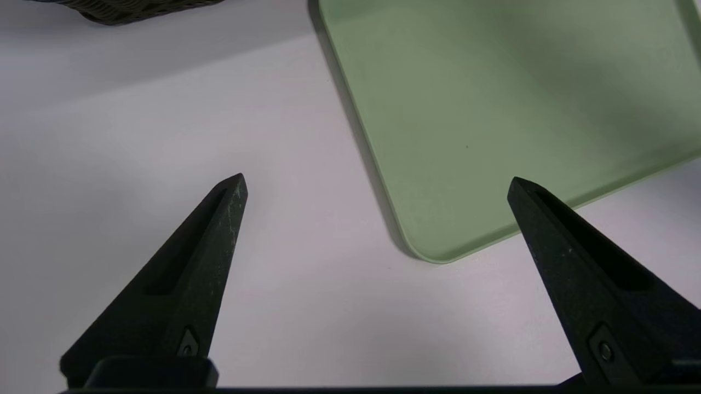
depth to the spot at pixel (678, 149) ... 35.3 cm.
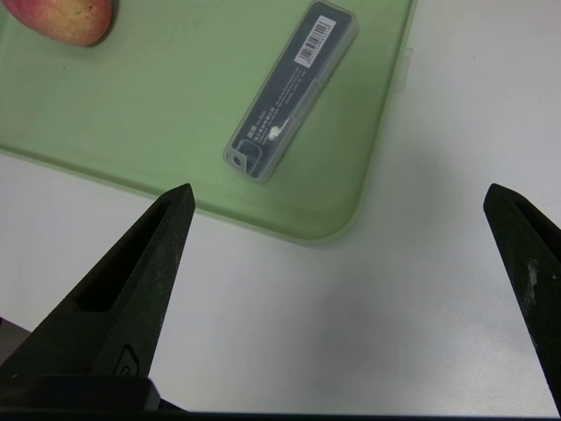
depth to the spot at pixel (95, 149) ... 32.5 cm.
